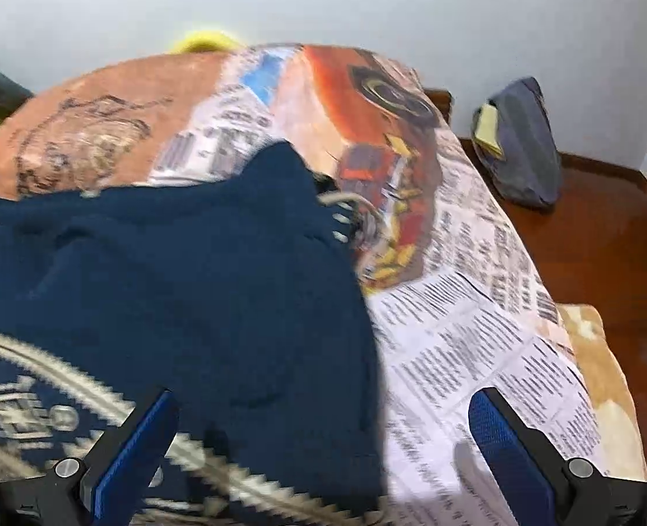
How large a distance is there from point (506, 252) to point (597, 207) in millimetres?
1353

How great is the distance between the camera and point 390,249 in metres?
0.29

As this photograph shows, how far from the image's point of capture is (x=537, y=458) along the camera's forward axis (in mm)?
65

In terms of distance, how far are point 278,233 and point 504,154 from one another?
1.16 metres

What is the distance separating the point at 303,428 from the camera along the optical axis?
0.424ft

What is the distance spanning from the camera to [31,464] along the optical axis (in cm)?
10.6

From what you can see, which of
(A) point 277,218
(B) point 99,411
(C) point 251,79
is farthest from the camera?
(C) point 251,79

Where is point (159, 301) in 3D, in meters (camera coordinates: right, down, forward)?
(-0.081, 0.018, 0.163)

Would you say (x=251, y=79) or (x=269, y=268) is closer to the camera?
(x=269, y=268)

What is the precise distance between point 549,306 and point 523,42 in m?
1.27

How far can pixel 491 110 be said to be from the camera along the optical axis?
3.654 feet

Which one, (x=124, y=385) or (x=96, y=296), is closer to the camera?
(x=124, y=385)

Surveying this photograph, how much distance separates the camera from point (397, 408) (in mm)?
175

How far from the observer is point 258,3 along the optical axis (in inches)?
37.57

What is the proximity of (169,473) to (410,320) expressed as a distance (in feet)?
0.53

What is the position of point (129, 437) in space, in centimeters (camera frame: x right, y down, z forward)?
(-5.0, 4.3, 7.3)

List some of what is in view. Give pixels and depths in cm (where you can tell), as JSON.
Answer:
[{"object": "cream patterned band", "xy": [77, 378]}, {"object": "orange truck", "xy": [330, 93], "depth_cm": 44.2}]

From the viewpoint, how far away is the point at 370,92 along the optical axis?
0.47 metres
